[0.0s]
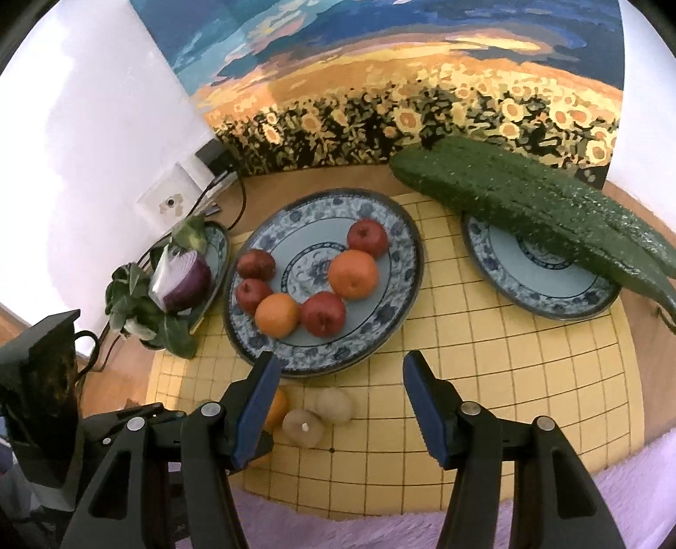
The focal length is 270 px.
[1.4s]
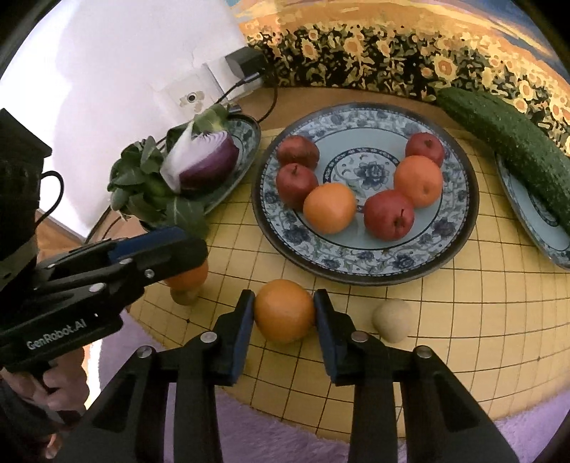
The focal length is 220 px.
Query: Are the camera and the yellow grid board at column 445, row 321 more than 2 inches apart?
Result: yes
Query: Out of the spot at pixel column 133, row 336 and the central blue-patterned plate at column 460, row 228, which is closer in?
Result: the central blue-patterned plate at column 460, row 228
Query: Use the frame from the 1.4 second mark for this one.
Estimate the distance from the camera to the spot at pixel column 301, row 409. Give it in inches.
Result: around 4.2 inches
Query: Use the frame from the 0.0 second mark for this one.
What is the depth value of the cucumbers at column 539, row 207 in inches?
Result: around 5.3 inches
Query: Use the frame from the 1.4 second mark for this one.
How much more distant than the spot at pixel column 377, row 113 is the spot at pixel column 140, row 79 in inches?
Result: around 1.4 inches
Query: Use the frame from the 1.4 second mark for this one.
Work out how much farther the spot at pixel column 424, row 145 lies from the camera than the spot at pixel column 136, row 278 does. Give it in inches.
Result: around 1.4 inches
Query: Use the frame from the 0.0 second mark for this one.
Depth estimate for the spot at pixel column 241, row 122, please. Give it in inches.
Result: around 12.0 inches
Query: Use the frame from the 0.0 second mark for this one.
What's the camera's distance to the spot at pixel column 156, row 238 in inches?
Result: around 14.8 inches
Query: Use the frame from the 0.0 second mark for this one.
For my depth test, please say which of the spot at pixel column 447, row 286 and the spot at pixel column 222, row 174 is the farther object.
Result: the spot at pixel column 222, row 174
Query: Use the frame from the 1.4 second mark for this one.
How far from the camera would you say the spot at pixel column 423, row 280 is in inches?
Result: around 4.7 inches
